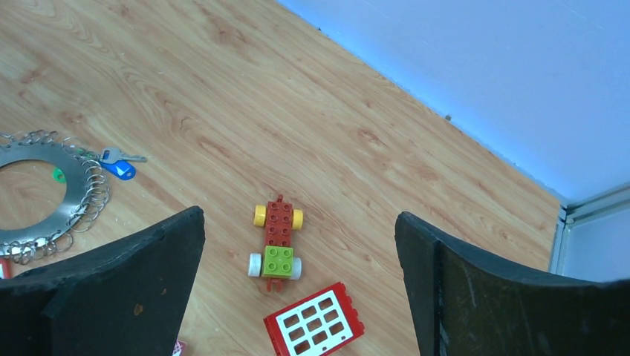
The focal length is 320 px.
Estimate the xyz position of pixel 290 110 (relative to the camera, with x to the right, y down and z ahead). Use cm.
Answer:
(-3.4, -10.7, 52.2)

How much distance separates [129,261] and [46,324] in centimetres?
2.8

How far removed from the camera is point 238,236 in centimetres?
40.6

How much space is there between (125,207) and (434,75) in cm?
54.9

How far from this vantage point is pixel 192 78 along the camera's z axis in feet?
1.640

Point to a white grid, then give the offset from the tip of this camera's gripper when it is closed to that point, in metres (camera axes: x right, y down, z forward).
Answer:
(313,320), offset (0.008, 0.143, 0.204)

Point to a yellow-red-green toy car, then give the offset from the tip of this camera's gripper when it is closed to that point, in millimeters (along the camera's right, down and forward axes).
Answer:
(278, 245), offset (-34, 66, 237)

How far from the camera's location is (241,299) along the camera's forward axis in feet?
1.228

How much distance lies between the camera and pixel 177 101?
0.474m

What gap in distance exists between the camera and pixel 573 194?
60.2cm

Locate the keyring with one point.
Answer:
[74, 200]

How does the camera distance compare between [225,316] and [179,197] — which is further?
[179,197]

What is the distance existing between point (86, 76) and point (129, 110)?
0.276ft

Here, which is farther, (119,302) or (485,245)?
(485,245)

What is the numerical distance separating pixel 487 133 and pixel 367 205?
316 mm

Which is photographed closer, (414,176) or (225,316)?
(225,316)

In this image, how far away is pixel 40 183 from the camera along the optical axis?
37.3 cm

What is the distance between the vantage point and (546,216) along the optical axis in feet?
1.859

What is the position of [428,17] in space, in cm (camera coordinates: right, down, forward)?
(19.5, -26.5, 52.8)

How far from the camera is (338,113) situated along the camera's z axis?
54.8 centimetres
